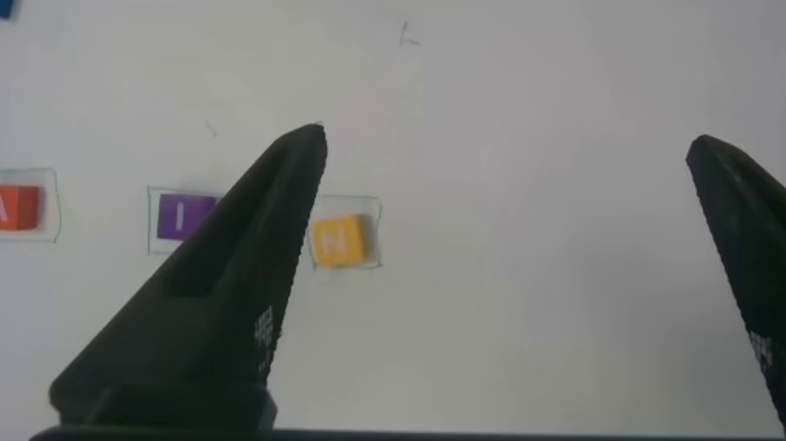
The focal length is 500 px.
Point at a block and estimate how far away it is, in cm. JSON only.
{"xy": [6, 201], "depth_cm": 32.5}
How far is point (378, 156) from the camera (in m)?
0.334
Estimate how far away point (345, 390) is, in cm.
33.1
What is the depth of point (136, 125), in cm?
34.0
